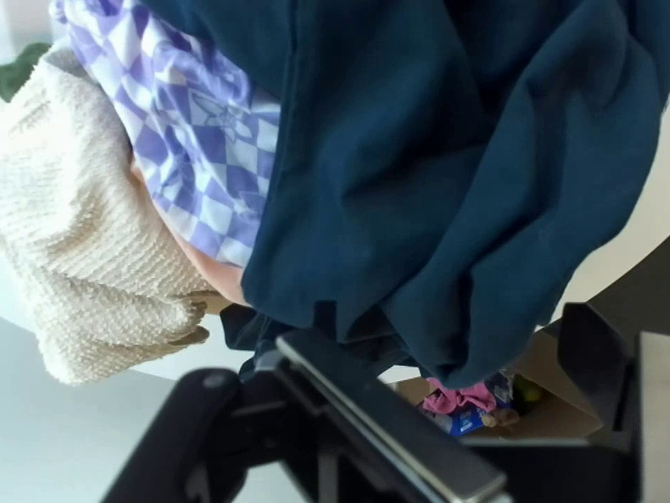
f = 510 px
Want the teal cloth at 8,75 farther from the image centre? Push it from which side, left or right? right
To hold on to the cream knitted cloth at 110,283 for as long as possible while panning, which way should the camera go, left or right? left
